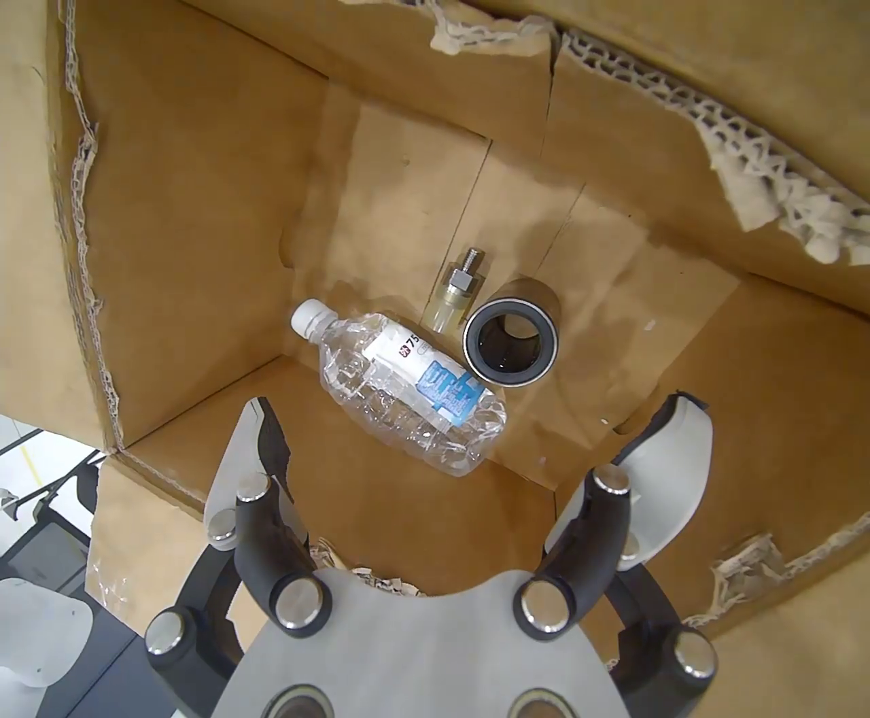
- Does a 6.3 cm opening suffice to grasp the small bolt fitting at (459, 285) across its width? Write 1 for yes and 0 for no.
- 1
- Please work out how wide the crushed plastic bottle at (409, 387) is. Report lengths in centimetres.
- Around 8.3 cm.
- What is the real-world size of the small bolt fitting at (459, 285) at its longest? Report lengths in centimetres.
- Around 6.9 cm.
- Which of the crushed plastic bottle at (409, 387) and the box at (170, 272) is at the greater distance from the camera?
- The crushed plastic bottle.
- Quick question, how long is the crushed plastic bottle at (409, 387)? Report lengths in centimetres.
- Around 18.5 cm.
